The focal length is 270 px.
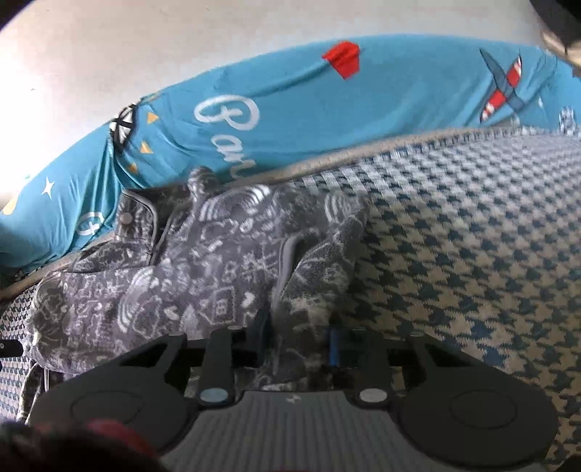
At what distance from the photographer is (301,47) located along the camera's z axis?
0.981 feet

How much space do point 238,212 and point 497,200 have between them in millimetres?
272

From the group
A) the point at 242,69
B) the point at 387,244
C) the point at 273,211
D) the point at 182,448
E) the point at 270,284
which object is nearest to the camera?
the point at 182,448

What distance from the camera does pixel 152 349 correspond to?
0.248 ft

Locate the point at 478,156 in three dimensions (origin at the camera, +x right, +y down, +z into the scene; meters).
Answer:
(0.243, -0.126, 0.278)

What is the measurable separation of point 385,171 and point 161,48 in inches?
15.88

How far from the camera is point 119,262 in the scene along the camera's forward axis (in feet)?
0.907

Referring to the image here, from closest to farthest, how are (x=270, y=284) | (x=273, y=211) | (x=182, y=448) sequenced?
(x=182, y=448), (x=270, y=284), (x=273, y=211)

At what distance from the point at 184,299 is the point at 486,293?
0.238 metres

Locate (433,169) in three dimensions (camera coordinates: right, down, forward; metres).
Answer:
(0.165, -0.097, 0.278)

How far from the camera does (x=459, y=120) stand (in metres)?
0.329

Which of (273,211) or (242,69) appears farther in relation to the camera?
(242,69)

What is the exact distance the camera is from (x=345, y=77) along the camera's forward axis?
1.001 feet

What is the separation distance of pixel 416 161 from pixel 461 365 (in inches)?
11.58

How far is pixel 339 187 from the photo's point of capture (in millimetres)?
292

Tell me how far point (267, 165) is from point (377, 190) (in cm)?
15.5

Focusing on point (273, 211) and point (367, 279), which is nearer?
point (367, 279)

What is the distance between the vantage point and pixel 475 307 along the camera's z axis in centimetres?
15.7

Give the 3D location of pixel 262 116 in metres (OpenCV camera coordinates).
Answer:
(-0.040, -0.178, 0.321)

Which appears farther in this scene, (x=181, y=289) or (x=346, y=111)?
(x=346, y=111)

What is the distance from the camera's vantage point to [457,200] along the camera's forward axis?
0.760 ft

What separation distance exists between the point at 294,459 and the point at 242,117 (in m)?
0.360

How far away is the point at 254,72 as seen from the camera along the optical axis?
301mm
